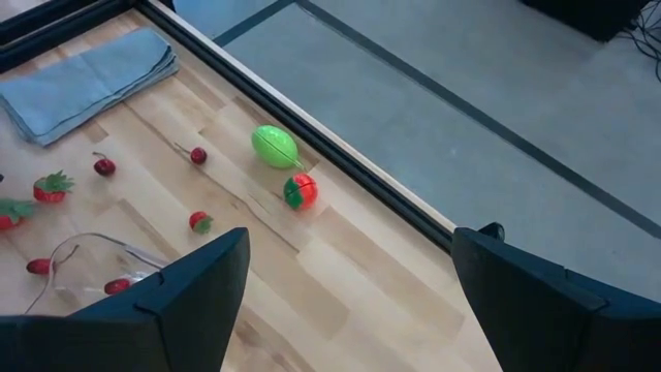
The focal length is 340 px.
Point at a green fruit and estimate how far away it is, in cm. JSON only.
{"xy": [274, 145], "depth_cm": 45.0}
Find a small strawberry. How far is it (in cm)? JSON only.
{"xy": [200, 220], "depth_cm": 41.2}
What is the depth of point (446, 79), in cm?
178.6
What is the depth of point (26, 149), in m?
0.454
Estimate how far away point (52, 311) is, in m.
0.371
